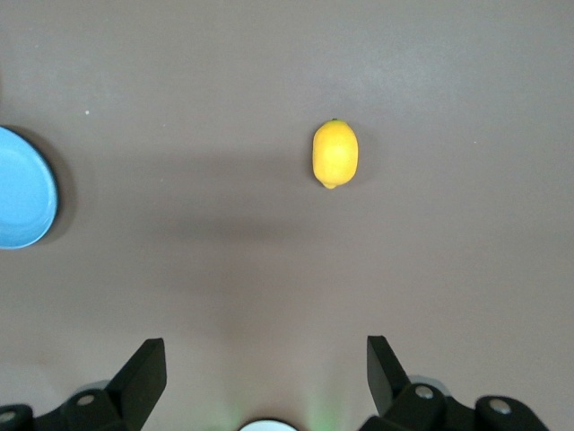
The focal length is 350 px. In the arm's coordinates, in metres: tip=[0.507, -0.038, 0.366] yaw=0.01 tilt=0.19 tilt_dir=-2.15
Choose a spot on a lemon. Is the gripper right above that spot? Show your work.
Lemon: at (335, 145)
Going straight down, the gripper lands at: (305, 190)
Gap right in the picture ≈ 0.042 m
Gap up in the picture ≈ 0.070 m
Picture right, in the arm's axes = (cos(yaw), sin(yaw)) = (cos(0.01), sin(0.01)) = (1.000, 0.010)
Picture up, in the arm's axes = (-sin(yaw), cos(yaw)) = (-0.010, 1.000)
Move = gap right * picture right + gap up * picture up = 0.042 * (1.000, 0.010) + 0.070 * (-0.010, 1.000) = (0.041, 0.070) m
Goal = tip + move = (0.507, -0.038) + (0.041, 0.070) = (0.548, 0.032) m
Distance to move = sqrt(0.041^2 + 0.070^2) = 0.081 m
Lined up (within 0.02 m)? 0.081 >= 0.02, so no
